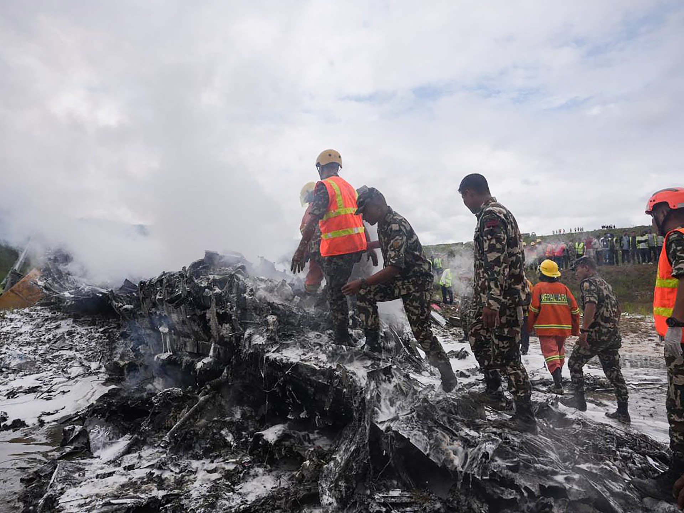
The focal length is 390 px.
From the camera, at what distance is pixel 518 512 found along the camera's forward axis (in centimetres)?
212

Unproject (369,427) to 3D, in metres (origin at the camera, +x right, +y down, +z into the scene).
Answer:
(0.19, 1.17, 2.65)

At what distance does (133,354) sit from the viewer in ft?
20.3

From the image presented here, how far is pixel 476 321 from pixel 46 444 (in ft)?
14.4

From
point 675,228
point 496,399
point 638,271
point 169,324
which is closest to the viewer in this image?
point 675,228

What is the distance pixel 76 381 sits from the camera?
234 inches

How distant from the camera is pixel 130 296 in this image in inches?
280

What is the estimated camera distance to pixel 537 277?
677 inches

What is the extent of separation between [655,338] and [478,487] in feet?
25.9

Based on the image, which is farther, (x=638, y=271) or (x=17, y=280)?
(x=638, y=271)

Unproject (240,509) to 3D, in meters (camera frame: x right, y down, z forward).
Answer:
(-0.64, 1.59, 2.43)

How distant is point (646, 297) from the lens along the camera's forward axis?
14.4 m

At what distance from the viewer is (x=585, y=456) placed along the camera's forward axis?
254 cm

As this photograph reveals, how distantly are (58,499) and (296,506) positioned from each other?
1660mm

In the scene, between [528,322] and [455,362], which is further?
[455,362]

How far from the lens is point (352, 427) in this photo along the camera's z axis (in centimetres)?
280

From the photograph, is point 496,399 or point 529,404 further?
point 496,399

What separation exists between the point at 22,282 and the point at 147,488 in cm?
1069

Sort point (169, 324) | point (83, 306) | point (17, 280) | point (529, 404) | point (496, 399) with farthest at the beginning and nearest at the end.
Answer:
1. point (17, 280)
2. point (83, 306)
3. point (169, 324)
4. point (496, 399)
5. point (529, 404)

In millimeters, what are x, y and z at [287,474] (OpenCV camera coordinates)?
(-390, 1567, 2779)

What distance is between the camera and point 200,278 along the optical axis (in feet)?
18.1

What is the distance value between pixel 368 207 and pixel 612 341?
2.84m

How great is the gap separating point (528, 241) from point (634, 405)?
82.1ft
